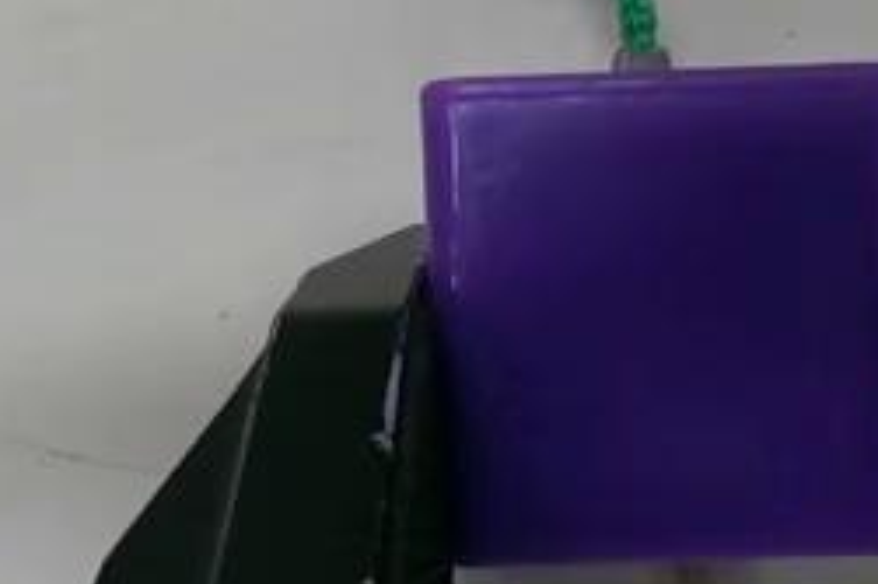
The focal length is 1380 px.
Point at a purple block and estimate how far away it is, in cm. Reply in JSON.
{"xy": [666, 250], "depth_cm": 7.9}
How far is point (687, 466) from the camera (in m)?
0.079
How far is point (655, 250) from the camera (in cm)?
7.9
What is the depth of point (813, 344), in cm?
7.9
